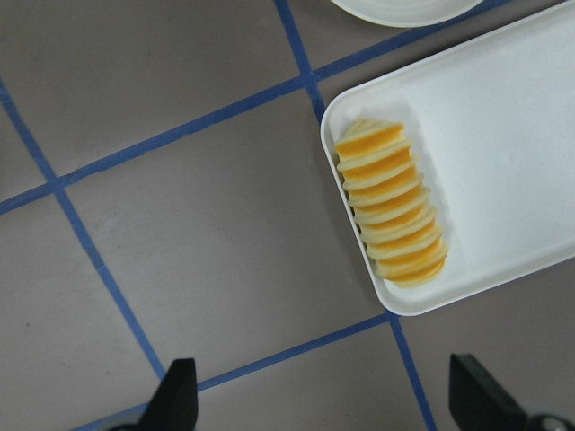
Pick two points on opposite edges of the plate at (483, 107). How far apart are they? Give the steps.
Real size ~ 22.3 cm
Edge pixels: (439, 53), (524, 274)
Size in the image = sqrt((524 - 439)**2 + (274 - 53)**2) = 237 px
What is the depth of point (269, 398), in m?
0.433
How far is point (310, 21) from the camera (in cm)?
33.5
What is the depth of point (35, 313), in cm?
39.5
